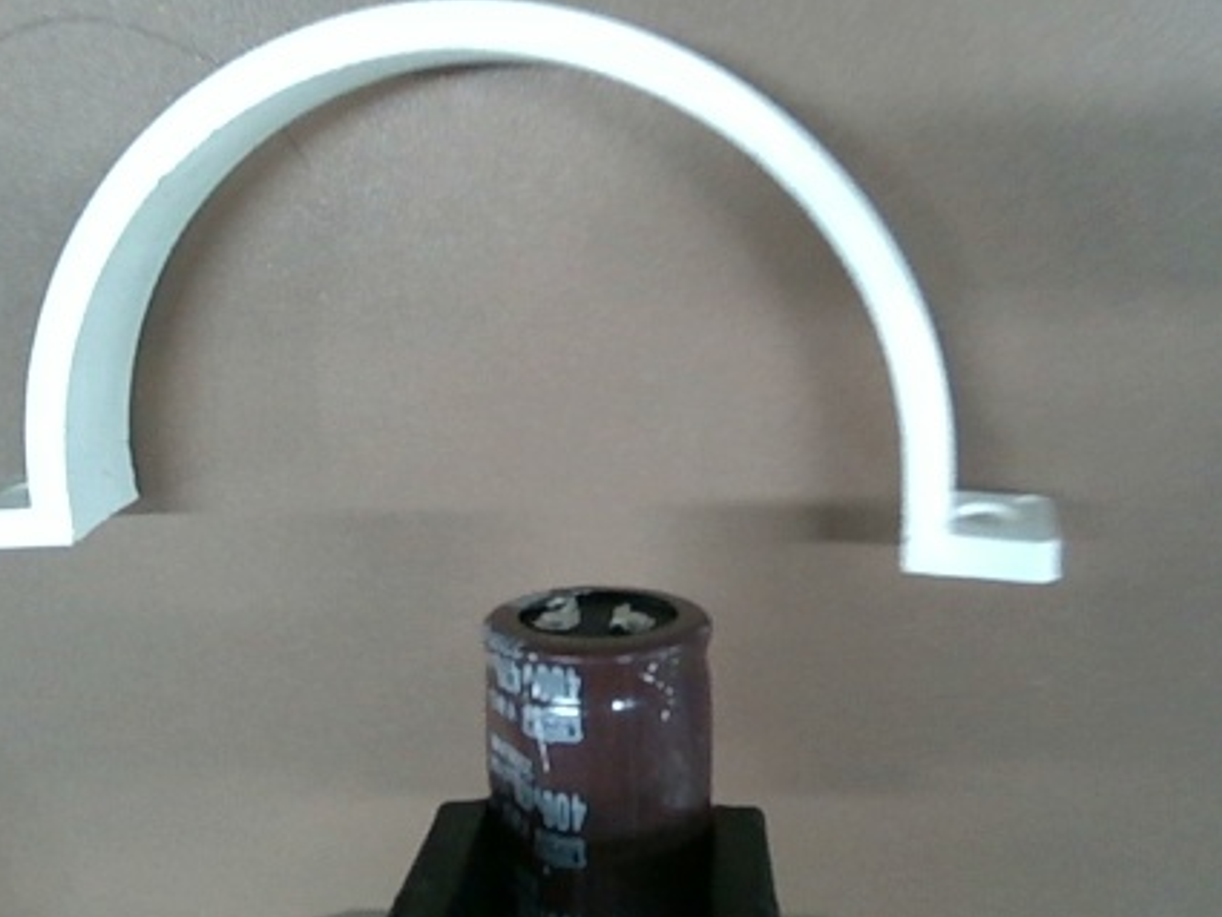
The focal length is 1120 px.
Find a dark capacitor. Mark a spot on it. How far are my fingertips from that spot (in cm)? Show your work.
Where the fingertips would meet: pixel (597, 908), depth: about 16.4 cm
Dark capacitor: pixel (596, 863), depth: about 13.7 cm
Ahead = object depth - fingertip depth = 13.7 - 16.4 = -2.7 cm
Right of the fingertips: about 0.2 cm
Down from the fingertips: about -1.6 cm
Straight-line distance = sqrt(ahead^2 + right^2 + down^2) = sqrt((-2.7)^2 + 0.2^2 + (-1.6)^2) = 3.1 cm
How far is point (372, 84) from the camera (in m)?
0.193
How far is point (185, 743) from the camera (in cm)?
23.7
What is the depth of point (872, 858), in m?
0.234
